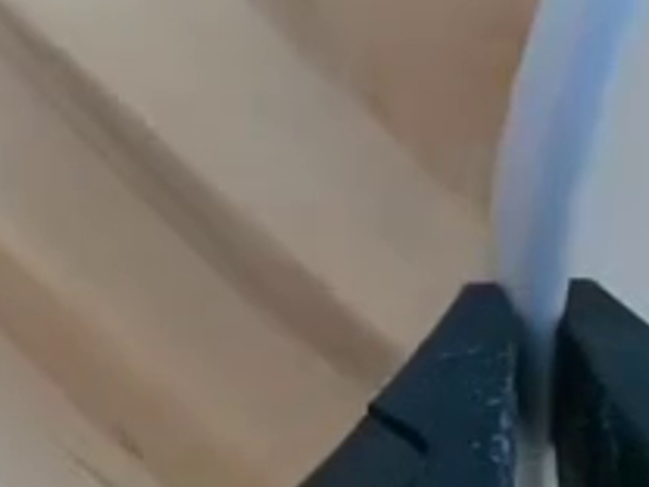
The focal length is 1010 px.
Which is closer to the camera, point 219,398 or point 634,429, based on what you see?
point 634,429

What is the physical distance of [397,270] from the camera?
245mm

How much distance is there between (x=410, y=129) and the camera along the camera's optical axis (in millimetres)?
231

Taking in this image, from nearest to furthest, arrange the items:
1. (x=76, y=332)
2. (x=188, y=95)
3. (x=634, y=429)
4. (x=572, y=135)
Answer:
(x=634, y=429) < (x=572, y=135) < (x=188, y=95) < (x=76, y=332)

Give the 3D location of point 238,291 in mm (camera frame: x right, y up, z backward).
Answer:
(-19, -11, -245)

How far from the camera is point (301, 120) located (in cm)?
23.0

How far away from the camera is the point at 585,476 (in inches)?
3.31

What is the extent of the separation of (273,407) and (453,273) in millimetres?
56

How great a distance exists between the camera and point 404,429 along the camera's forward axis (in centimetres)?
7.3

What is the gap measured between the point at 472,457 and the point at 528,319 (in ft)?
0.095

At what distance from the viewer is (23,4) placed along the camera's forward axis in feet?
0.716

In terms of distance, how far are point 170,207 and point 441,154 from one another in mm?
63

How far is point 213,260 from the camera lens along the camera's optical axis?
0.242m

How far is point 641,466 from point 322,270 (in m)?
0.176

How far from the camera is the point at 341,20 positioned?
22.1cm

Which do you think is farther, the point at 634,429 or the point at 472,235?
the point at 472,235

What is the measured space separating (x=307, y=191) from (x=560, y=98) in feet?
0.481

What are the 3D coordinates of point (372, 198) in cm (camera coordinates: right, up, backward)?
(1.2, 1.1, -23.7)

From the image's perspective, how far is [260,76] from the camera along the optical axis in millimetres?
226

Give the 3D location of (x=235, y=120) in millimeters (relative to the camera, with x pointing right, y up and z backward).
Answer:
(-19, 28, -229)

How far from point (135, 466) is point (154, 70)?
10.1cm

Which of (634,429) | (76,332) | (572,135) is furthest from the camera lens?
(76,332)

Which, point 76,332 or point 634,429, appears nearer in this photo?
point 634,429
